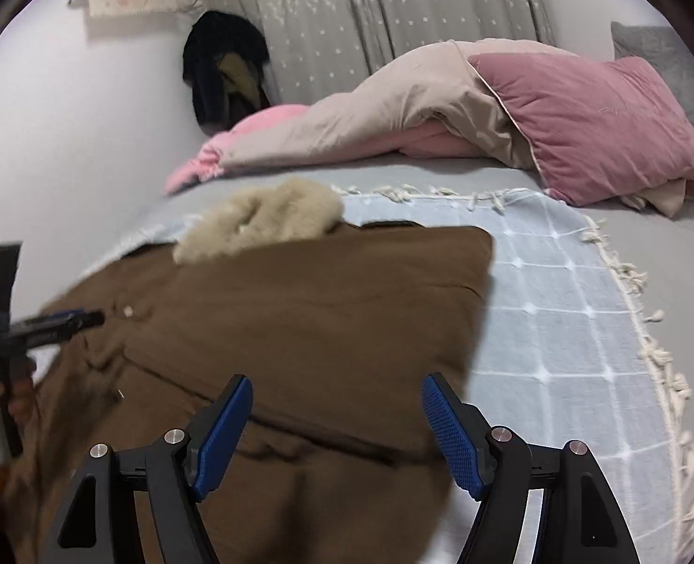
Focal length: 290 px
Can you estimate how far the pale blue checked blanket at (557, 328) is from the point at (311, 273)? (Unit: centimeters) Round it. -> roughly 25 centimeters
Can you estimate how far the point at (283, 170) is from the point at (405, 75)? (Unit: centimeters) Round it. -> roughly 42 centimeters
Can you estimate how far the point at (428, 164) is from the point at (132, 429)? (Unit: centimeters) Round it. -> roughly 67 centimeters
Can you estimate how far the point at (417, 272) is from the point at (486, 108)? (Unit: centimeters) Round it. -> roughly 47 centimeters
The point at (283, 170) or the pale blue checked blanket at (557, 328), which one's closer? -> the pale blue checked blanket at (557, 328)
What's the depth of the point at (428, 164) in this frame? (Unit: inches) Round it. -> roughly 23 inches
